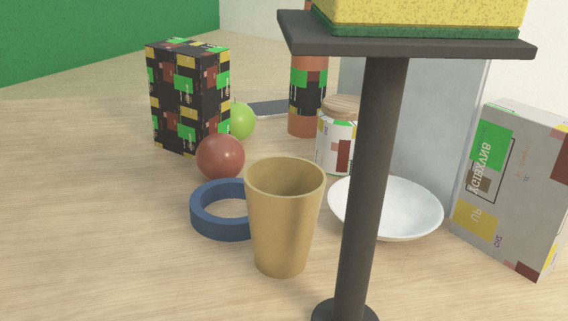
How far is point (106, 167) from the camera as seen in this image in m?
0.634

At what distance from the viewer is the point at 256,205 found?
412 mm

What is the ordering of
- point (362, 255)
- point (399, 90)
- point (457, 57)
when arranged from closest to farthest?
point (457, 57), point (399, 90), point (362, 255)

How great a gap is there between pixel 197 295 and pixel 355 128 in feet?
0.982

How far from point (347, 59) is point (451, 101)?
250 mm

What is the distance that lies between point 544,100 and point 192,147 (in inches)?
17.99

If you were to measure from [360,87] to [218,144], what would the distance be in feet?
0.863

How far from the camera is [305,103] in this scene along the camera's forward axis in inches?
28.19

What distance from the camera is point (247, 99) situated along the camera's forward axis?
89.1 cm

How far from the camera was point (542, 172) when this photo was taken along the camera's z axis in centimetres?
43.0

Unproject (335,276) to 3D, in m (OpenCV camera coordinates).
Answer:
(0.053, 0.119, 0.462)

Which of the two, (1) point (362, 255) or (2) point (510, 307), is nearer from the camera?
(1) point (362, 255)

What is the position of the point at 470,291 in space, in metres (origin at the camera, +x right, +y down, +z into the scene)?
(0.187, 0.131, 0.452)

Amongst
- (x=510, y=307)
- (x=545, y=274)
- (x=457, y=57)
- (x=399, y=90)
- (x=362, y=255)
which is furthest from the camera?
(x=545, y=274)

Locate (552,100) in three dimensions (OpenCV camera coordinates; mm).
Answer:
(316, -70, 529)

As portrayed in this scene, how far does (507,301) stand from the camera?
44.2 cm

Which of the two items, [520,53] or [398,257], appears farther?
[398,257]

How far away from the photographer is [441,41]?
24.6 cm

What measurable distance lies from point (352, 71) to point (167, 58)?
0.294 meters

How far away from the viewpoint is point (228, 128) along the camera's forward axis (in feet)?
2.236

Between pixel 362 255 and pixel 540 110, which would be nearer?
pixel 362 255

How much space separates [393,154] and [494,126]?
20.3 cm

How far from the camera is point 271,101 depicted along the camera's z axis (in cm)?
86.2
